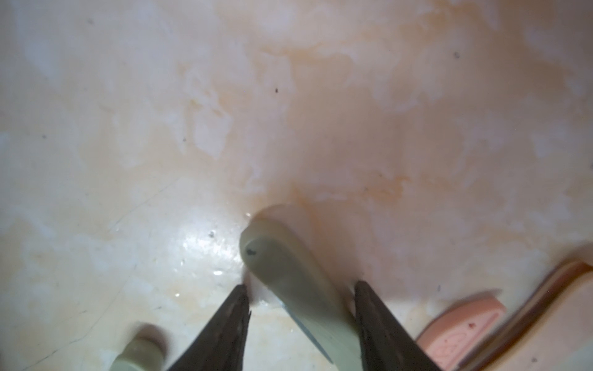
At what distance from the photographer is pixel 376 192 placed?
0.09m

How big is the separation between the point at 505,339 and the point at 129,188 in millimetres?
183

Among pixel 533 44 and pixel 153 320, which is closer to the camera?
pixel 533 44

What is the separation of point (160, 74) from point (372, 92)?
0.255 feet

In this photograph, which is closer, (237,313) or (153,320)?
(237,313)

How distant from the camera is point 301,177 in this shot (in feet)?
0.28

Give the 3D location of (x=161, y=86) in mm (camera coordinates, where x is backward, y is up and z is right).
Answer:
(-77, 33, -50)

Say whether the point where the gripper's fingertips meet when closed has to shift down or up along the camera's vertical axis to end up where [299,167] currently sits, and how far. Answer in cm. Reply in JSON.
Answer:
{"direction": "up", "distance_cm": 5.7}

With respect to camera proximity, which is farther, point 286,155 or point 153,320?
point 153,320

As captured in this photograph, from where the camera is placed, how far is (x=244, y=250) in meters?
0.09

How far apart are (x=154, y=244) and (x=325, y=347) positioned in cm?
8.8

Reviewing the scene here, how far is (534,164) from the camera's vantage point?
0.08 metres

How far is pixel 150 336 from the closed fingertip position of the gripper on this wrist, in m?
0.08

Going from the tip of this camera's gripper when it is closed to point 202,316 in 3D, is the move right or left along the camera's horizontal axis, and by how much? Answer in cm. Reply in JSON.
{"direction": "left", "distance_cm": 4.7}

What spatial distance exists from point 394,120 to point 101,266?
0.465 feet

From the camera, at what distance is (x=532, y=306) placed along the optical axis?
0.10 m

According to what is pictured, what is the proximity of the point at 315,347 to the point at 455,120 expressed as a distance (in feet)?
0.38

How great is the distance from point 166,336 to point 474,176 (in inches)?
6.24

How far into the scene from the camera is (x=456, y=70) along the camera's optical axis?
0.242 ft

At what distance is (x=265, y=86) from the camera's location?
0.250 feet

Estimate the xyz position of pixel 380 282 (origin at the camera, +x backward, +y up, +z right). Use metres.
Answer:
(-0.096, -0.042, 0.038)

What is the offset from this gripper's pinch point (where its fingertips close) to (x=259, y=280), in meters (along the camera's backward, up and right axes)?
(-0.002, 0.008, -0.018)

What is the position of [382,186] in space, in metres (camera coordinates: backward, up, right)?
(-0.085, -0.001, 0.035)

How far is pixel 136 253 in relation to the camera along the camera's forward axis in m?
0.09

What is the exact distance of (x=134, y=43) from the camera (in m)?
0.07
